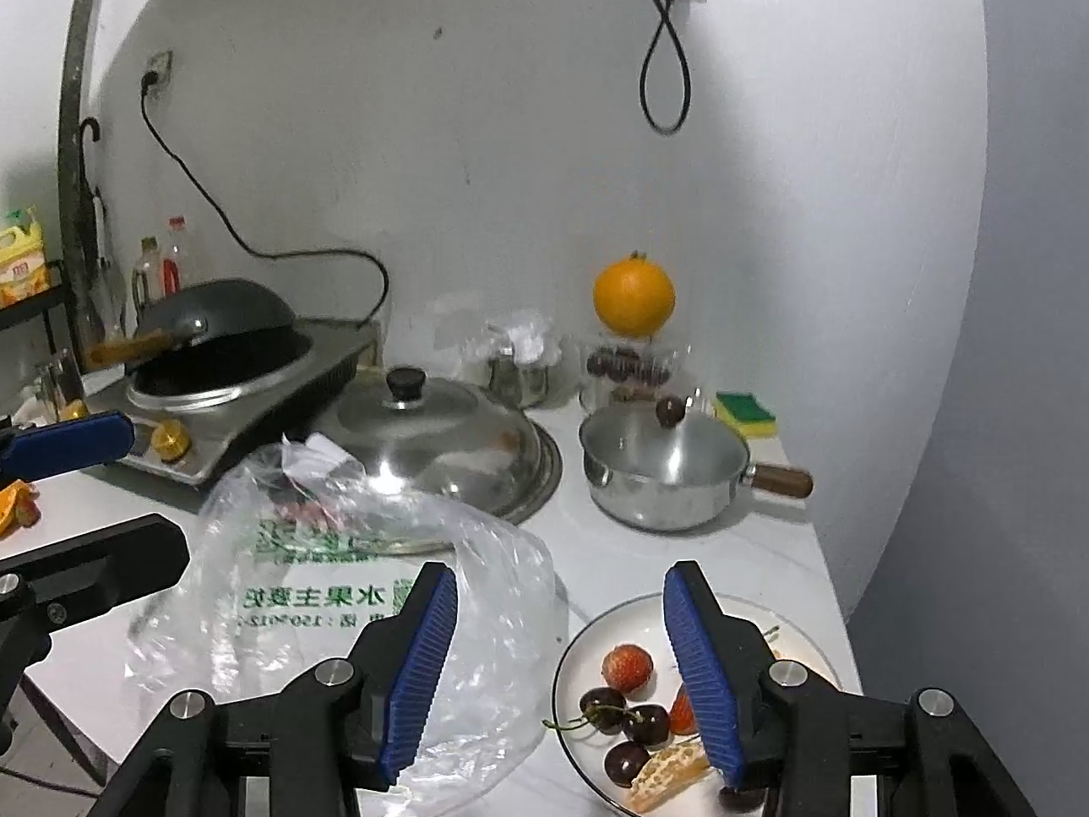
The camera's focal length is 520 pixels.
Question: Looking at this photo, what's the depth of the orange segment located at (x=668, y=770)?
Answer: 22.4 cm

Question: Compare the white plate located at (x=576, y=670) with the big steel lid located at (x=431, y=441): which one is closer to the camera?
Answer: the white plate

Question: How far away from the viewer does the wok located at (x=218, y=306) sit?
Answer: 58.6 cm

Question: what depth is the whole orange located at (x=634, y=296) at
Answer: 55.2 cm

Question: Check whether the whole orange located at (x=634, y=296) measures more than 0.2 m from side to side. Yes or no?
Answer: no

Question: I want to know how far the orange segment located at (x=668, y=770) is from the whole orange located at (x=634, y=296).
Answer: 46.2 cm

